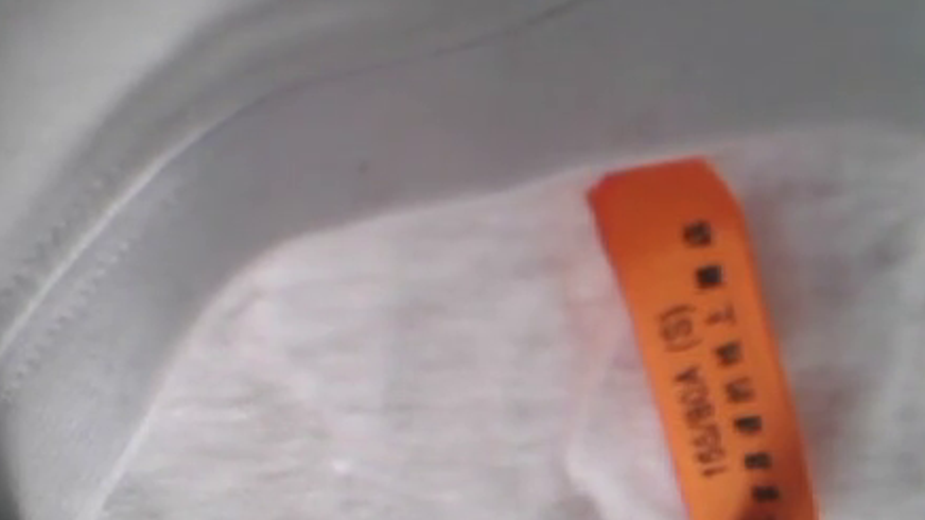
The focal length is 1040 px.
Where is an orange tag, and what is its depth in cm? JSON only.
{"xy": [671, 219], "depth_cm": 10.2}
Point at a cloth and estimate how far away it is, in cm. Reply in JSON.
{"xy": [35, 113], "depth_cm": 10.6}
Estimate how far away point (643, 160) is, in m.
0.098
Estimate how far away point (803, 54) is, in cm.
9.5
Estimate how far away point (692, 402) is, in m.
0.108
